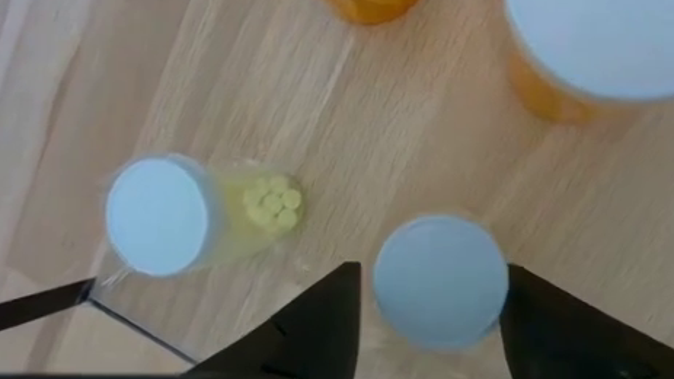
> As seen in the photo, which lies farther from the camera: the point at 168,34 or the big orange bottle at 647,13?
A: the big orange bottle at 647,13 B: the point at 168,34
B
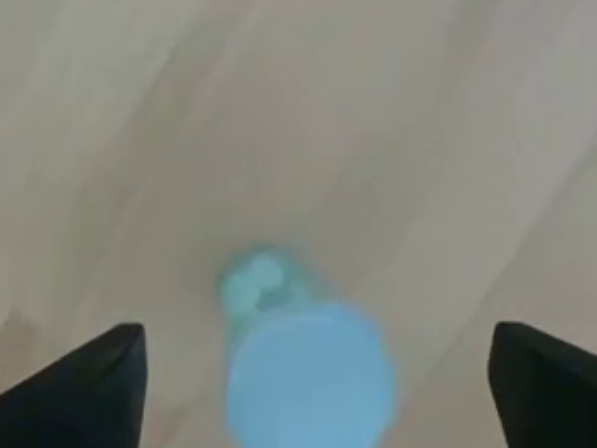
> As seen in the photo, which lies farther from the camera: the small green white-capped bottle at 298,383 or the point at 433,98?
A: the point at 433,98 B: the small green white-capped bottle at 298,383
A
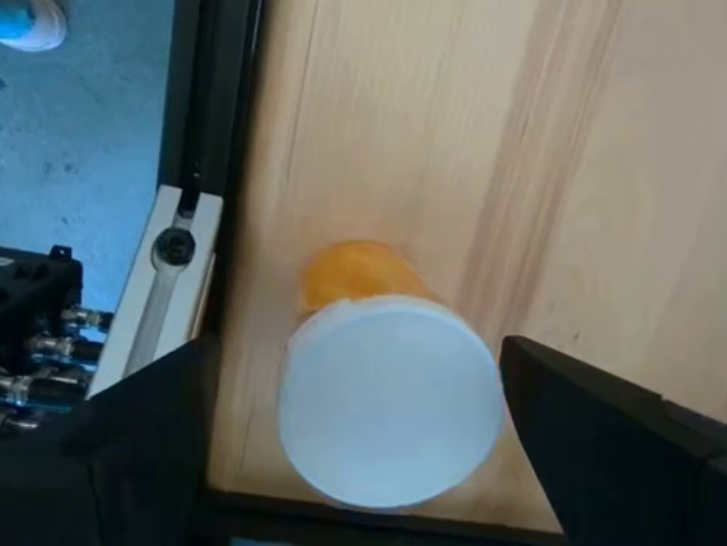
> As seen in the photo, which lies farther from the camera: the upright orange bottle at 388,385 or the point at 686,294?
A: the upright orange bottle at 388,385 B: the point at 686,294
B
